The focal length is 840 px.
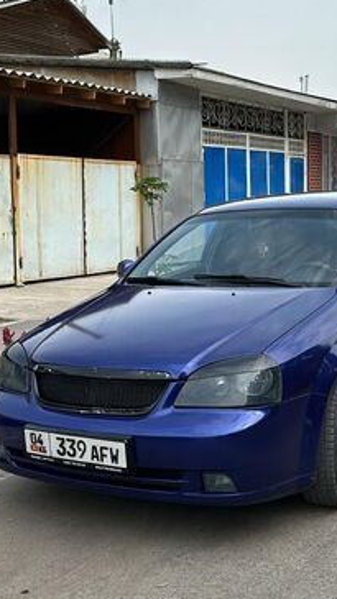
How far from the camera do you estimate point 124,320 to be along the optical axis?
3989 mm

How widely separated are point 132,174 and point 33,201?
8.14ft

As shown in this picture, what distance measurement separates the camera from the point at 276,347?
11.5 feet

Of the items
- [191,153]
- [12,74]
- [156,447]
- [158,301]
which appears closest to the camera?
[156,447]

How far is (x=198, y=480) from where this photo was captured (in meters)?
3.37

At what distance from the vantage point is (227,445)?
329 cm

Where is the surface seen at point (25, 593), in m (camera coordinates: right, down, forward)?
(-0.54, 1.12, 3.30)

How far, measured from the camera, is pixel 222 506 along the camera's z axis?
3.39 meters

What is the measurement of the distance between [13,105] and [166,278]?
8659 mm

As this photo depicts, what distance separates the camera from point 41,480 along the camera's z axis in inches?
148

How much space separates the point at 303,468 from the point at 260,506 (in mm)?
494

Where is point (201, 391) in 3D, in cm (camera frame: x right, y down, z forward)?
(13, 37, 339)

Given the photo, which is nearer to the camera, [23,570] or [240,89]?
[23,570]

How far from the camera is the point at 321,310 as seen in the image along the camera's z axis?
3.87 m

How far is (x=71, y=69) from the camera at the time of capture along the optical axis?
1499cm

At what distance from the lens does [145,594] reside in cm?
321

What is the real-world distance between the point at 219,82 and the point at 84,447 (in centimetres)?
1272

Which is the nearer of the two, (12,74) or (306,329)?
(306,329)

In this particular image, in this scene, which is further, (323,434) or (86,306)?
(86,306)

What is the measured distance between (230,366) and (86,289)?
905 centimetres

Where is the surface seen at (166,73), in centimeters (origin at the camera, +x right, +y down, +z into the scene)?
(-3, -401, 1462)

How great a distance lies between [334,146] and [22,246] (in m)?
12.1

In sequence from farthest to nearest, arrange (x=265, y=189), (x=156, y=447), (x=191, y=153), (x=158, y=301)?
(x=265, y=189), (x=191, y=153), (x=158, y=301), (x=156, y=447)
